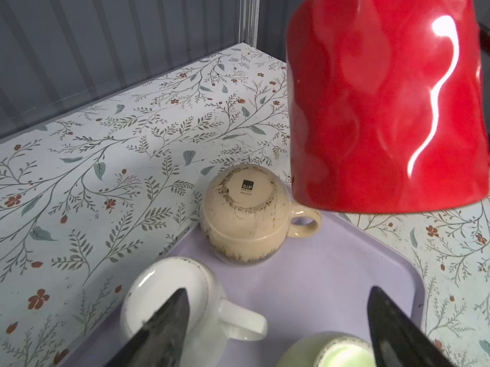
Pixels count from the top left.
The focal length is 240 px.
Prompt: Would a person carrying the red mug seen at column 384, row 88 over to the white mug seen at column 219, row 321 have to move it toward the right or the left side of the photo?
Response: left

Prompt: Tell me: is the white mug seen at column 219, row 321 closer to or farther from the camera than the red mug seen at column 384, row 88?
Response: farther

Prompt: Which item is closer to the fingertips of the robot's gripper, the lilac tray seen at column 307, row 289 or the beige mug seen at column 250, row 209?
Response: the beige mug

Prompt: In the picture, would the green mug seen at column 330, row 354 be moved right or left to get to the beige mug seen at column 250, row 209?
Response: left

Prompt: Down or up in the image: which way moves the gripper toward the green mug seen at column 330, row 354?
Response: down

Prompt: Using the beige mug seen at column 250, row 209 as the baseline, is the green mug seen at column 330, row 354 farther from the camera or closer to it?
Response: closer

